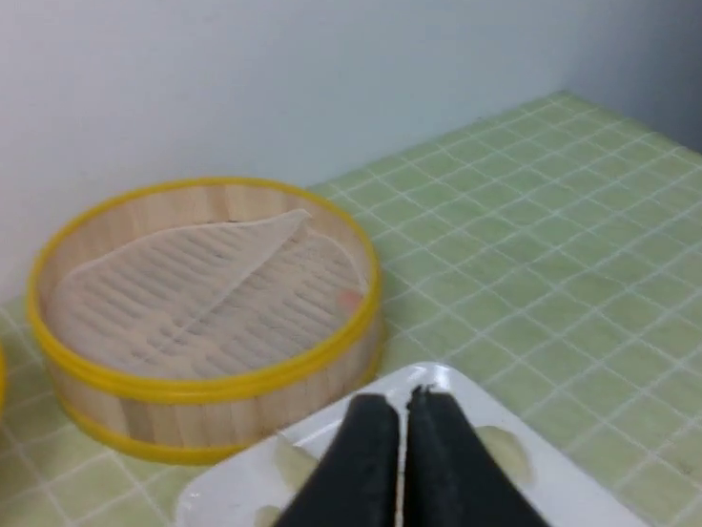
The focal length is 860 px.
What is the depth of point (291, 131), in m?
0.823
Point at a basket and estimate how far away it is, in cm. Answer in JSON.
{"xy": [203, 286], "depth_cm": 68.8}
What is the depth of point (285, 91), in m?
0.795
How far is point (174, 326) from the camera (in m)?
0.649
